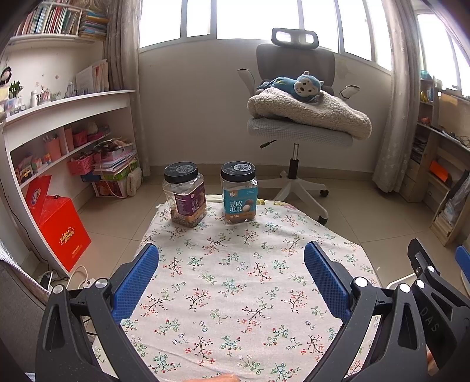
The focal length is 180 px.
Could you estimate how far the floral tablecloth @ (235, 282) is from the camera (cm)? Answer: about 35.7 cm
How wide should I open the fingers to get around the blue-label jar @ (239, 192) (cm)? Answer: about 9.4 cm
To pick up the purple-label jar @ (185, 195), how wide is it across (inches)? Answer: about 4.4 in
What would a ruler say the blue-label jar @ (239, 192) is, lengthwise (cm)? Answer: about 17.7 cm
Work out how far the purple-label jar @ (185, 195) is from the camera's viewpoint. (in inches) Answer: about 17.9 in
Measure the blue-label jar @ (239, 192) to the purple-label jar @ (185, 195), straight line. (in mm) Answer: about 139 mm
